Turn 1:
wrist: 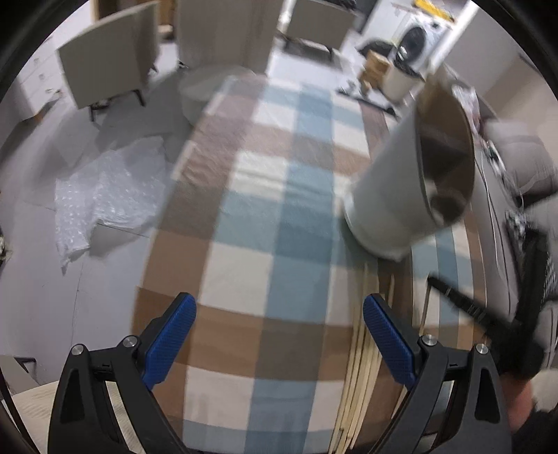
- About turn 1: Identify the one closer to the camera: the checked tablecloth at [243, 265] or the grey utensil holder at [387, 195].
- The grey utensil holder, by the look of it.
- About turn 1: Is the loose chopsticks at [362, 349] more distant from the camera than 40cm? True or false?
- false
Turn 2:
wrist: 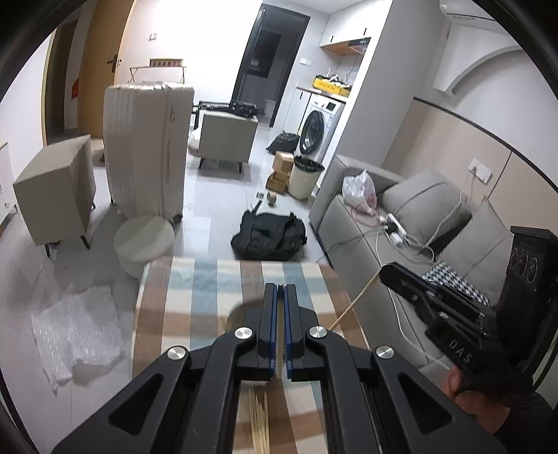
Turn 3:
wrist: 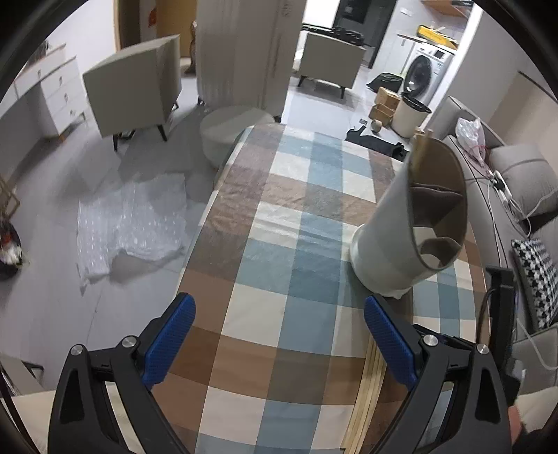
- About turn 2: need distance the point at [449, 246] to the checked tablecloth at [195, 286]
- roughly 114.3cm
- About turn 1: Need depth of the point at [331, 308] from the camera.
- Its depth is about 20.8cm.
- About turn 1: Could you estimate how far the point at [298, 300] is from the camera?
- The depth is 20.4cm.
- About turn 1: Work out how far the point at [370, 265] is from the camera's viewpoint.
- Approximately 23.5cm.
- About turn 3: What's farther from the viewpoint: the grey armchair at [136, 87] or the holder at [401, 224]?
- My answer is the grey armchair.
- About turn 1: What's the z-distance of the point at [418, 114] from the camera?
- 11.5cm.
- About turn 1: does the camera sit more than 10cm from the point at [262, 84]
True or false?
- true
